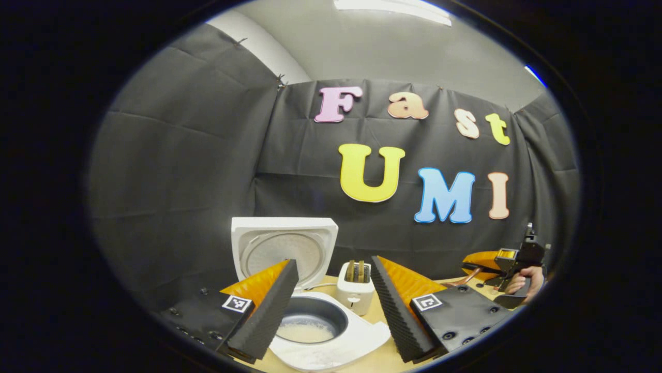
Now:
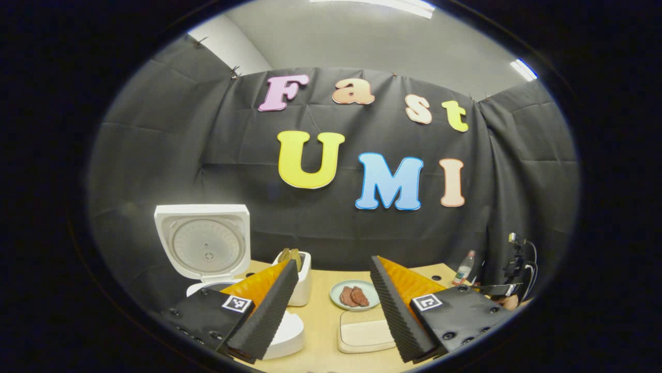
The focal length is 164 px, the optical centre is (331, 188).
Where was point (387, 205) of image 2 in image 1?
[442, 218]
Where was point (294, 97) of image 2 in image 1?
[350, 109]
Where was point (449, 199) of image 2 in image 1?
[496, 211]
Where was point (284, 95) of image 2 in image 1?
[340, 107]
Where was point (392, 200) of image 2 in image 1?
[447, 213]
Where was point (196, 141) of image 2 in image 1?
[248, 149]
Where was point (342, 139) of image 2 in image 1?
[403, 153]
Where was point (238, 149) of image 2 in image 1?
[295, 160]
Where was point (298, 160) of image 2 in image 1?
[361, 173]
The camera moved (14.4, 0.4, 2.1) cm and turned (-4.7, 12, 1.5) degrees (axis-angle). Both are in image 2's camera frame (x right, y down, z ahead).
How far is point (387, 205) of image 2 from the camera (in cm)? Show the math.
In image 1: (442, 218)
Lens distortion: too large to triangulate
Estimated depth ≈ 80.8 cm
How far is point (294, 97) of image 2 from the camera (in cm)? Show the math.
In image 1: (350, 109)
Lens distortion: too large to triangulate
Estimated depth ≈ 85.9 cm
